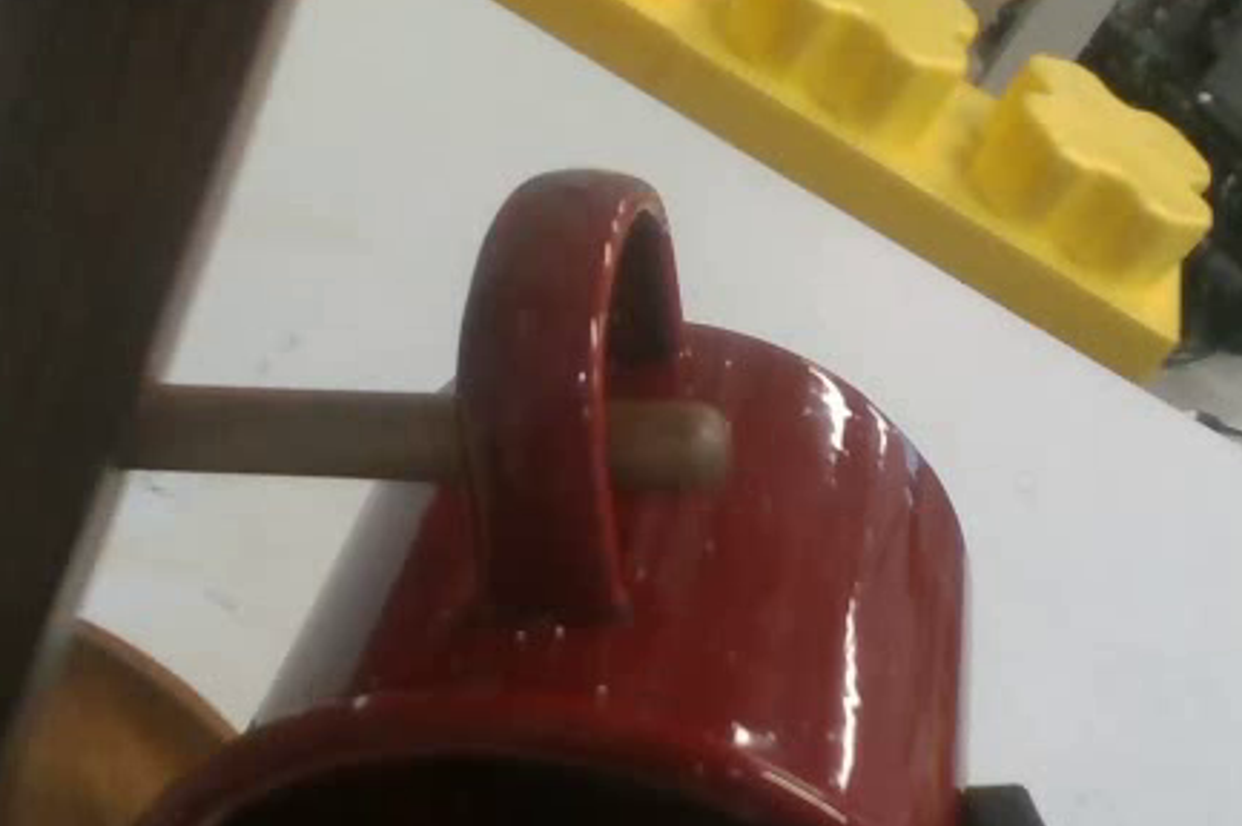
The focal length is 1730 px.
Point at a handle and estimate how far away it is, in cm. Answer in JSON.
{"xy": [572, 296], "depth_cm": 13.6}
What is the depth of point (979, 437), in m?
0.547
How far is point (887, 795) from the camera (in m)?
0.149
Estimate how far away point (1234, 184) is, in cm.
198.7
